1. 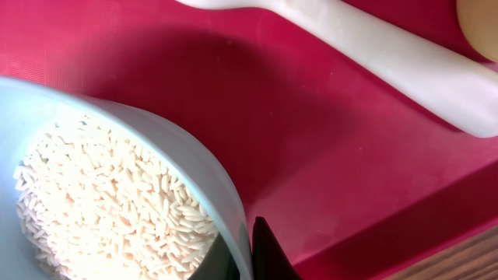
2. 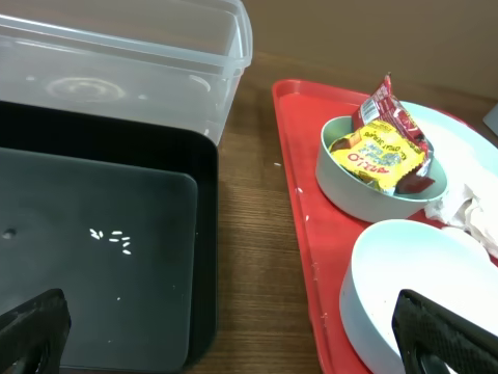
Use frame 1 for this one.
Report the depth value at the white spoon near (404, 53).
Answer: roughly 0.086 m
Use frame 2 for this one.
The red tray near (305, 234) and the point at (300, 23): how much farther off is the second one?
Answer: roughly 0.249 m
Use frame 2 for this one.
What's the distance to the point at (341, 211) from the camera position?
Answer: roughly 0.311 m
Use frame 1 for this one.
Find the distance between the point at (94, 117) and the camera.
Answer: roughly 0.089 m
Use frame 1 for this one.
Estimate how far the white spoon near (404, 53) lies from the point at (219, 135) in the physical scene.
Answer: roughly 0.071 m
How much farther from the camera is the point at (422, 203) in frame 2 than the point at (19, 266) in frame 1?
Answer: 0.189 m
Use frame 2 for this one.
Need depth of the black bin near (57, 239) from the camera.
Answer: roughly 0.218 m
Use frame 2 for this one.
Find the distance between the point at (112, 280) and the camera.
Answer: roughly 0.208 m
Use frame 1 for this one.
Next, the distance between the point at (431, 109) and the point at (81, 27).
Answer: roughly 0.128 m
